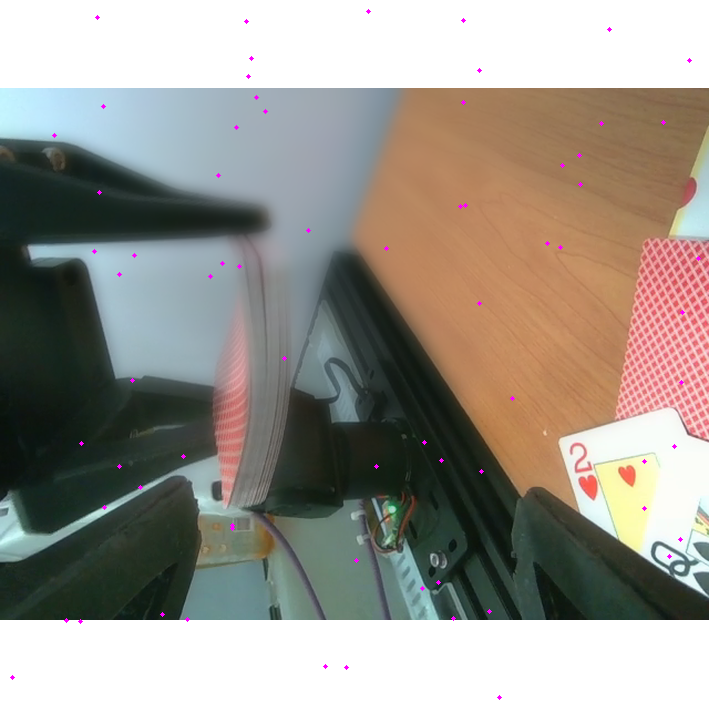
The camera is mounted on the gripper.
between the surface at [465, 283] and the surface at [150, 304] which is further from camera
Of the surface at [465, 283] and the surface at [150, 304], the camera is farther from the surface at [150, 304].
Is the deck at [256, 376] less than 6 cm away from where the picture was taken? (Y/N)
N
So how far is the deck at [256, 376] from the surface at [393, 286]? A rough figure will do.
The surface at [393, 286] lies at a distance from the deck at [256, 376] of about 33 cm.
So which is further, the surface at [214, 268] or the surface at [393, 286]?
Of the pair the surface at [214, 268] and the surface at [393, 286], the one farther out is the surface at [214, 268].
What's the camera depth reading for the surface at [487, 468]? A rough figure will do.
In camera coordinates, the surface at [487, 468] has a depth of 30 cm.
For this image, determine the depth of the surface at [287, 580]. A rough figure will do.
Looking through the camera, the surface at [287, 580] is about 65 cm away.
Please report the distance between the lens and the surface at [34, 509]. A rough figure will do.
Looking through the camera, the surface at [34, 509] is about 12 cm away.
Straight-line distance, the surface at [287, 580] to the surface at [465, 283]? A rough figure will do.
The segment joining the surface at [287, 580] and the surface at [465, 283] has a length of 55 cm.
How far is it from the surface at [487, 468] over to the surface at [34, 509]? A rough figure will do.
The surface at [487, 468] and the surface at [34, 509] sit about 26 cm from each other.
